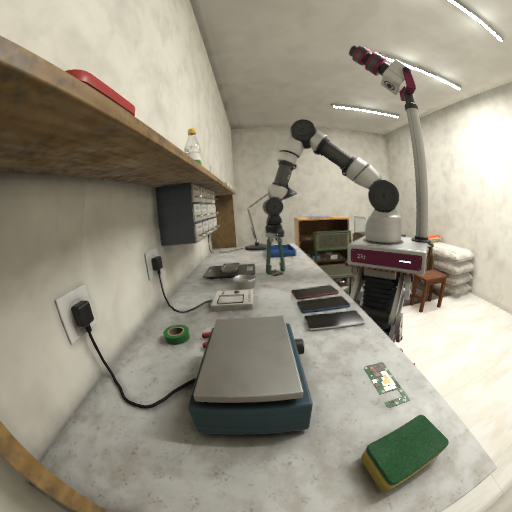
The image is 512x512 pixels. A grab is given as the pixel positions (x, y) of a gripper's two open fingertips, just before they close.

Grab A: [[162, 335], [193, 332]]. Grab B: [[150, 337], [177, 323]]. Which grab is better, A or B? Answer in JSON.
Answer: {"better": "A", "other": "misses"}

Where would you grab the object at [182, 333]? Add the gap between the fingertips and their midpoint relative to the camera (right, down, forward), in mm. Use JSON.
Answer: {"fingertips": [[160, 339], [194, 332]], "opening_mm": 83, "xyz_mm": [-185, 190, 476]}

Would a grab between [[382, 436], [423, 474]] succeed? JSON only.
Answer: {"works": true}

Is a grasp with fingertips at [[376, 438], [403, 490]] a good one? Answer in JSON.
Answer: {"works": true}

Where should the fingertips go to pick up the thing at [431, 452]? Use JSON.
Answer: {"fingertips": [[385, 433], [421, 478]]}

